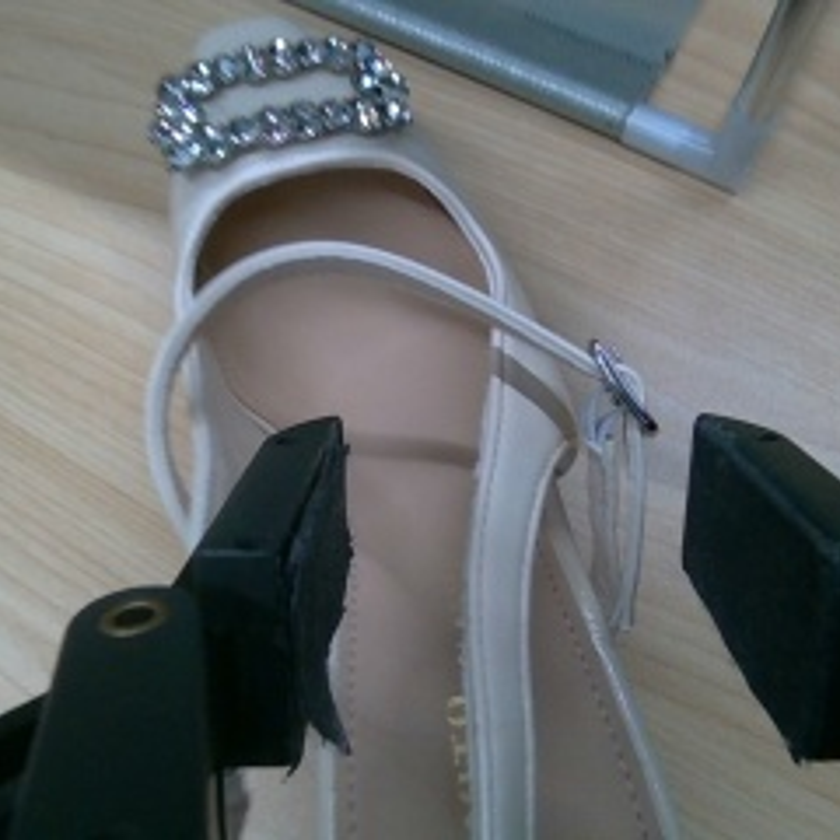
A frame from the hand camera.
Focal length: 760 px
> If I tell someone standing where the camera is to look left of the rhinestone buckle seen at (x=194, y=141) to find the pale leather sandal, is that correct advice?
no
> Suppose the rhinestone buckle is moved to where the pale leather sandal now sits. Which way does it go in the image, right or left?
right
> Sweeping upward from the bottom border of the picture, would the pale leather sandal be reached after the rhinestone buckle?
no
